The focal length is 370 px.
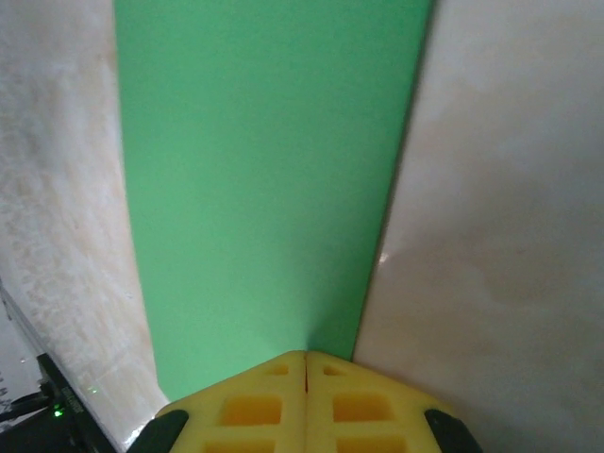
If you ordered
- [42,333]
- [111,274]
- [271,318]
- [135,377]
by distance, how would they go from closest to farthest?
1. [271,318]
2. [111,274]
3. [135,377]
4. [42,333]

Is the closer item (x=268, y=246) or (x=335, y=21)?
(x=335, y=21)

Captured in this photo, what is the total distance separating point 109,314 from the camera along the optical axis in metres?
0.205

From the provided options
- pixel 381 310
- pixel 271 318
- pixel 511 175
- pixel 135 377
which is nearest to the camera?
pixel 511 175

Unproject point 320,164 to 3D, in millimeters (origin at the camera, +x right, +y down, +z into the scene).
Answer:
(4, -13, 74)

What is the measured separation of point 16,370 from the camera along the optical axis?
1.951 feet

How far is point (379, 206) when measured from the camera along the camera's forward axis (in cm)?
6.8

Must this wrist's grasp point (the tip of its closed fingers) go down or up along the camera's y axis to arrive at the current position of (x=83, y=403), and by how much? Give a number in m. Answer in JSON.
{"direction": "down", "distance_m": 0.126}

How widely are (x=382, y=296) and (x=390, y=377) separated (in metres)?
0.019

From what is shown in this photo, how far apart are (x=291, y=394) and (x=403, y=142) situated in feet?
0.163

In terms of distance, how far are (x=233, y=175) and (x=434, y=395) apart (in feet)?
0.217

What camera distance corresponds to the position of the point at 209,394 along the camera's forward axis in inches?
2.75

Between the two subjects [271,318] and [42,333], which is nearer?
[271,318]

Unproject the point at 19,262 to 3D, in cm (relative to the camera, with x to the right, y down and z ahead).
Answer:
(-27.7, 3.2, 36.0)

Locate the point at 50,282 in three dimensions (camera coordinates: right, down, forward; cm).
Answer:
(-19.7, 4.1, 28.8)

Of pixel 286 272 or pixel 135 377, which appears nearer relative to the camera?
pixel 286 272

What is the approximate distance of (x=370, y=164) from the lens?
2.62 inches

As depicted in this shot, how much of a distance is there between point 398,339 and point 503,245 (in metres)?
0.029

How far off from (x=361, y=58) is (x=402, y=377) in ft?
0.202

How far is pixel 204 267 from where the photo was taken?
0.377 ft

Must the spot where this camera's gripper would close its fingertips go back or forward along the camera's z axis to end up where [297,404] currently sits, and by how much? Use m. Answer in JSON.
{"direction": "back", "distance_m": 0.028}

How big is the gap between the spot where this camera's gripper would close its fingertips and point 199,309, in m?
0.049

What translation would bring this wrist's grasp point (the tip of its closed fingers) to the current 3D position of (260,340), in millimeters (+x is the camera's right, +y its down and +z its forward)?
(-12, -4, 13)

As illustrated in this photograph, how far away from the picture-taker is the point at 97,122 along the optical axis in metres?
0.141

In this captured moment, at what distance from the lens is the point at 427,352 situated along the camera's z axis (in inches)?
2.77

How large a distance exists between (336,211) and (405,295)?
0.021 m

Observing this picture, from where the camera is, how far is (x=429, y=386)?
2.85 inches
